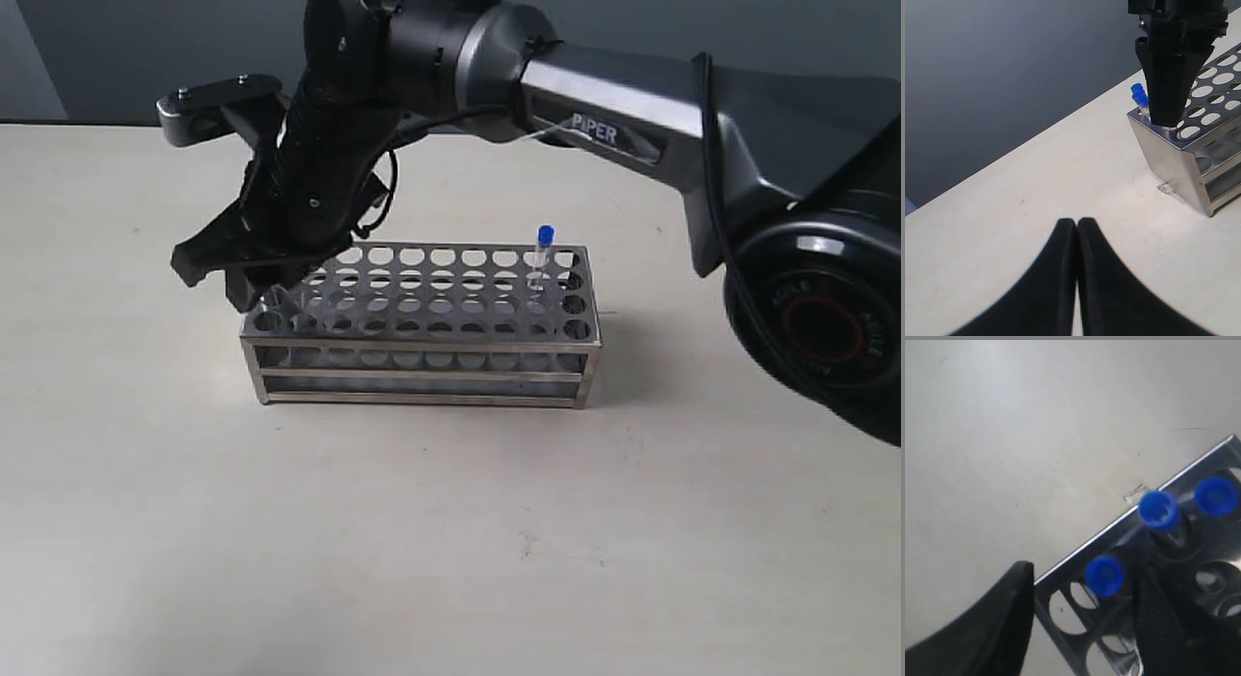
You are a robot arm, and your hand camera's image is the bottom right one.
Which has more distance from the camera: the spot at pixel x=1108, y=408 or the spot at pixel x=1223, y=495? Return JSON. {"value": "spot at pixel x=1108, y=408"}
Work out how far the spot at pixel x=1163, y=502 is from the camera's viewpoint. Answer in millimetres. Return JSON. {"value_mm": 102}
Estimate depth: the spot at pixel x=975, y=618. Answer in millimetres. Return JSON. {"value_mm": 82}
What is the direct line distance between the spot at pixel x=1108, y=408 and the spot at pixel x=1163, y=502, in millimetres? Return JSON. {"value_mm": 143}
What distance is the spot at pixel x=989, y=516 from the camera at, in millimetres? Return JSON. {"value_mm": 247}
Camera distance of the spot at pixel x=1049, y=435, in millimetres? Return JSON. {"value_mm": 239}
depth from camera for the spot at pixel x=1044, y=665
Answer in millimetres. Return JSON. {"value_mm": 232}
